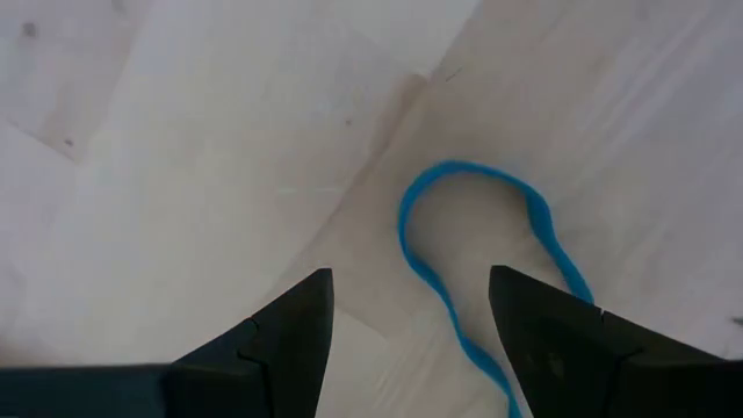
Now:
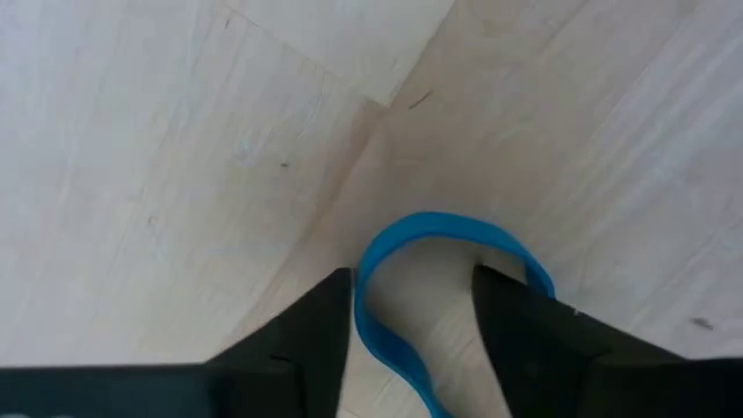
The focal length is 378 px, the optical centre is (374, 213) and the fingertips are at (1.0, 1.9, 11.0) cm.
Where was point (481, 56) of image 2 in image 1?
[497, 43]
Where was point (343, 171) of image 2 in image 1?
[392, 127]
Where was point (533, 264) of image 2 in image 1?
[535, 197]
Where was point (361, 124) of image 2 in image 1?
[407, 92]
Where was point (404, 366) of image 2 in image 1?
[437, 285]
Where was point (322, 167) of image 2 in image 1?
[376, 124]
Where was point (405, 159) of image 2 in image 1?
[440, 119]
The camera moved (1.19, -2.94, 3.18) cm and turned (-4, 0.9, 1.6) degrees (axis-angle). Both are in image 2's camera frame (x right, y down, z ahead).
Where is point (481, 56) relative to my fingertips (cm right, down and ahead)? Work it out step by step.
Same point in image 1: (497, 43)
Lens distortion: small
Corrected for the turn = (497, 43) rotated by (4, -0.9, -1.6) degrees = (489, 8)
Parallax in y = 8 - 56 = -48 px
Pixels from centre = 8 - 213 = -205 px
Depth = (focal length · move down - pixels from centre · move ahead) / parallax = (378 · (-2.94) - (-205) · 3.18) / (-48) = (-1111.32 - (-651.9)) / (-48) = -459.42 / (-48) = 9.6 cm
Right of the camera = (x - centre x) · depth / focal length = (481 - 374) · 9.6 / 378 = 2.7 cm
Down from the camera = (y - centre y) · depth / focal length = (56 - 213) · 9.6 / 378 = -4.0 cm
From the fingertips = (right, down, depth) - fingertips = (2.7, -4.0, 9.6) - (1.0, 1.9, 11.0) = (1.7, -5.9, -1.4) cm
Would closing now pinch that exact spot? no
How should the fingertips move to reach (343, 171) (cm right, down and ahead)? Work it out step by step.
Same point in image 1: (392, 127)
Lens distortion: small
Corrected for the turn = (392, 127) rotated by (4, -0.9, -1.6) degrees = (384, 98)
Parallax in y = 98 - 171 = -73 px
Pixels from centre = 98 - 213 = -115 px
Depth = (focal length · move down - pixels from centre · move ahead) / parallax = (378 · (-2.94) - (-115) · 3.18) / (-73) = (-1111.32 - (-365.7)) / (-73) = -745.62 / (-73) = 10.2 cm
Right of the camera = (x - centre x) · depth / focal length = (343 - 374) · 10.2 / 378 = -0.8 cm
Down from the camera = (y - centre y) · depth / focal length = (171 - 213) · 10.2 / 378 = -1.1 cm
From the fingertips = (right, down, depth) - fingertips = (-0.8, -1.1, 10.2) - (1.0, 1.9, 11.0) = (-1.8, -3.0, -0.8) cm
Would closing now pinch that exact spot? no
